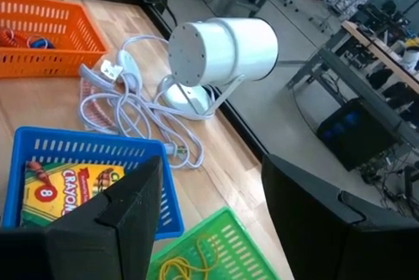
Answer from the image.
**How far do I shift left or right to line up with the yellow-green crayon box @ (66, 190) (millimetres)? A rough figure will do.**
129 mm to the left

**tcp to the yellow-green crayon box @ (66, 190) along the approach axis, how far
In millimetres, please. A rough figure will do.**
127 mm

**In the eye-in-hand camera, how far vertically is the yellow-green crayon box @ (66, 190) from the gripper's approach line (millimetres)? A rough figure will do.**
95 mm down

